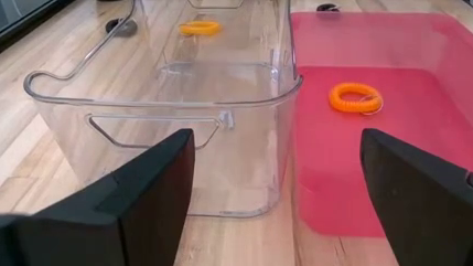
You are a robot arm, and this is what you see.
- What's the distance between the gripper's fingertips and the orange keychain @ (366, 107) in inches? Don't use digits.
- Eleven inches
